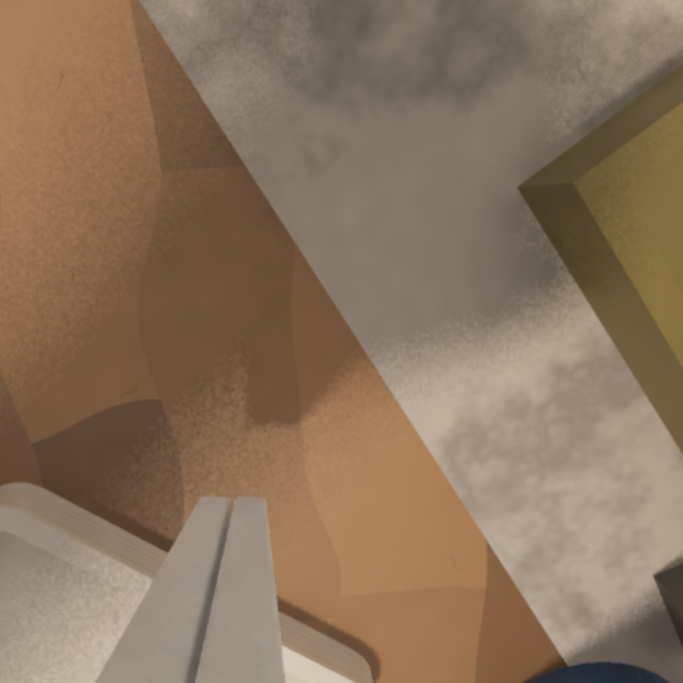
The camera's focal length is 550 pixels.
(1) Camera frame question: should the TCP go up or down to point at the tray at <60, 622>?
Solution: down
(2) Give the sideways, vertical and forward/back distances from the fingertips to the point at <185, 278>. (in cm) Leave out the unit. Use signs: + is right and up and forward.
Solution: [-1.5, +4.5, +4.1]
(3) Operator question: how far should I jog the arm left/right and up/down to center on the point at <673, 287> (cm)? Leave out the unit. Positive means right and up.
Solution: [+8.9, +4.6]
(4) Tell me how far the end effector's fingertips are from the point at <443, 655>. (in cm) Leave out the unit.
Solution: 10.1
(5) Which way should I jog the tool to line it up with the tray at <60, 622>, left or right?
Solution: left
